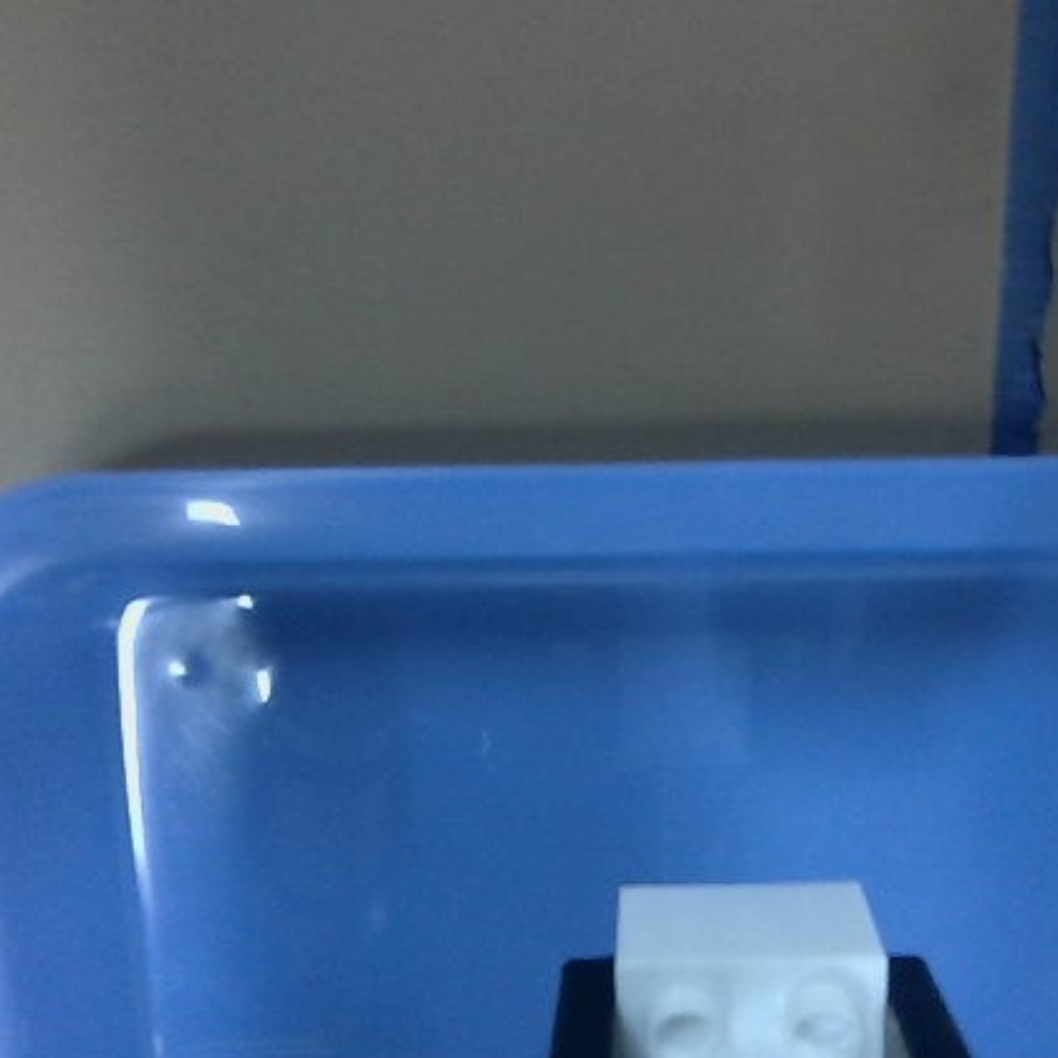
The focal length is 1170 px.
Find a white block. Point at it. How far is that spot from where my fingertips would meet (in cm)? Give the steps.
Where the fingertips would meet: at (741, 1030), depth: about 16.0 cm
White block: at (748, 983), depth: about 13.5 cm
Ahead = object depth - fingertip depth = 13.5 - 16.0 = -2.5 cm
Right of the fingertips: about -0.1 cm
Down from the fingertips: about -1.4 cm
Total distance = sqrt(ahead^2 + right^2 + down^2) = sqrt((-2.5)^2 + (-0.1)^2 + (-1.4)^2) = 2.9 cm
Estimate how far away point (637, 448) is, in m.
0.199
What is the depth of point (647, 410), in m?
0.197
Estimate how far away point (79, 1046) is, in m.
0.212
